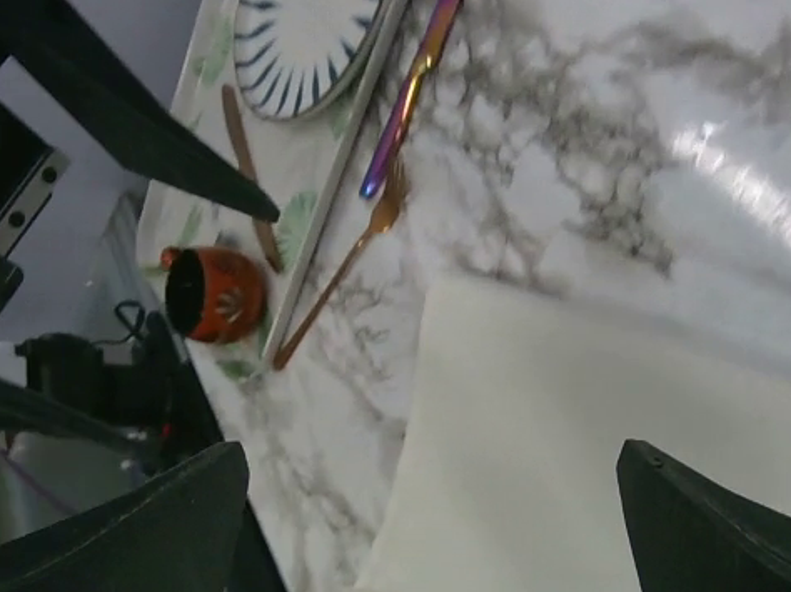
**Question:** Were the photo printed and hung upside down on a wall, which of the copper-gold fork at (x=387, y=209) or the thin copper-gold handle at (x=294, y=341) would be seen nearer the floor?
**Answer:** The copper-gold fork

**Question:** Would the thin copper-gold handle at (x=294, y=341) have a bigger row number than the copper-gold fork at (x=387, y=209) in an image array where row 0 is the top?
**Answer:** Yes

